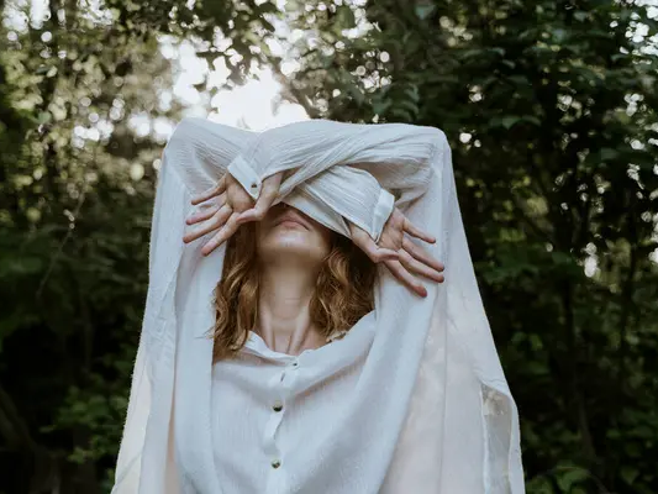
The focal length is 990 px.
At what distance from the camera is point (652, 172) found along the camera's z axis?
3.04 m

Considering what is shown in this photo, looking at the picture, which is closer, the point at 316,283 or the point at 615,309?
the point at 316,283

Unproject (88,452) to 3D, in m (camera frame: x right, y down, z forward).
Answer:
(-0.85, 0.72, 3.47)

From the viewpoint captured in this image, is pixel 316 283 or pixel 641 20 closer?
pixel 316 283

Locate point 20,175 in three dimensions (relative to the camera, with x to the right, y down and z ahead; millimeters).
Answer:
(-1197, -275, 3821)

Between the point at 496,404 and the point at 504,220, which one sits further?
the point at 504,220

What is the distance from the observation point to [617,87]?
310cm

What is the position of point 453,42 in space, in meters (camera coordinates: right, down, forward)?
(0.43, -0.70, 3.39)

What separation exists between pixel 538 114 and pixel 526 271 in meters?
0.52

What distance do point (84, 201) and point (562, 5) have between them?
6.58 feet

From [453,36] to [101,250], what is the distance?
1544 millimetres

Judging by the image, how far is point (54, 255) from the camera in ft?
11.9

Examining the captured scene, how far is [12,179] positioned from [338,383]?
2429mm

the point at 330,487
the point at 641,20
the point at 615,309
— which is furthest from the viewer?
the point at 615,309

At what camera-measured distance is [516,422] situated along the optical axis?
1.86 m

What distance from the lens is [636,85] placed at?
3130 millimetres

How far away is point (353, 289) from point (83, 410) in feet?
6.16

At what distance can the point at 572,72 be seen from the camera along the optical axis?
306 centimetres

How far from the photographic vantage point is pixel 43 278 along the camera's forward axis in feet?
11.8

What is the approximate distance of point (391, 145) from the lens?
6.05ft

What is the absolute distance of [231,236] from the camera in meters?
1.91

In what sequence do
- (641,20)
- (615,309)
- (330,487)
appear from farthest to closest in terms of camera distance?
1. (615,309)
2. (641,20)
3. (330,487)

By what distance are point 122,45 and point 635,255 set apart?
2.00 m
